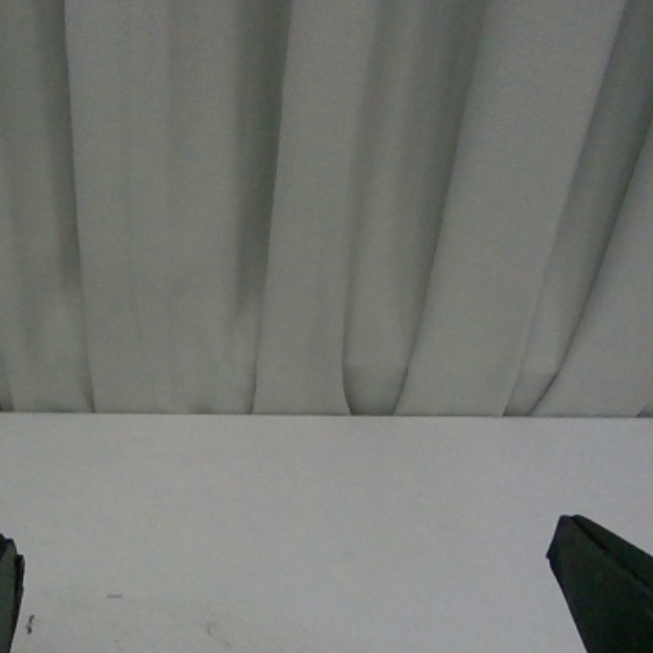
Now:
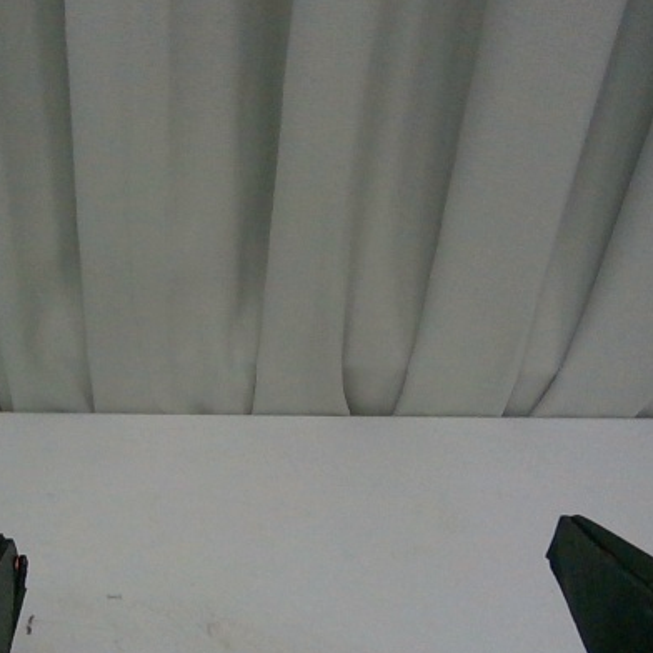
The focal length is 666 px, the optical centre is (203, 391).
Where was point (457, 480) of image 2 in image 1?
[457, 480]
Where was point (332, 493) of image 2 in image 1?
[332, 493]
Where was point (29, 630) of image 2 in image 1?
[29, 629]
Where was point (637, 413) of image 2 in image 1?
[638, 413]
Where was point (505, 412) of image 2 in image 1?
[506, 411]
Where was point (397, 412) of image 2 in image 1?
[397, 411]
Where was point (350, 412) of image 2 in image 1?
[351, 411]
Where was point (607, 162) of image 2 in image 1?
[607, 161]
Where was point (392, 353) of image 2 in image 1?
[392, 353]
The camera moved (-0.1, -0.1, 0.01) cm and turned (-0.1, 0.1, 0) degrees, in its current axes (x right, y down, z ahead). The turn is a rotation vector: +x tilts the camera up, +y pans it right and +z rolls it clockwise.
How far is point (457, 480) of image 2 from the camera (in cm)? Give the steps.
In image 1: (457, 480)
Lens distortion: small
With the camera's turn undone = (457, 480) rotated by (0.1, -0.1, 0) degrees = (456, 479)
Disparity in x = 456 - 457 = -1 px, too small to triangulate
Depth ≈ 53.2 cm
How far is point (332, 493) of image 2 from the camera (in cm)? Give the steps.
In image 1: (332, 493)
Lens distortion: small
With the camera's turn undone = (332, 493) rotated by (0.1, -0.1, 0) degrees = (331, 492)
Disparity in x = 331 - 332 = -1 px, too small to triangulate
Depth ≈ 51.8 cm
